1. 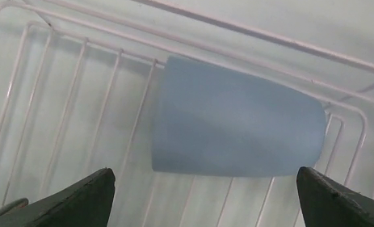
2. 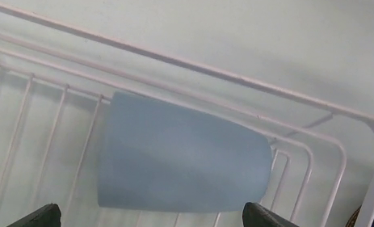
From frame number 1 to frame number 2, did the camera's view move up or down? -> up
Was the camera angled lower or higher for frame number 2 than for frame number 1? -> higher
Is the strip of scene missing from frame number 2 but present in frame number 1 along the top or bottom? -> bottom
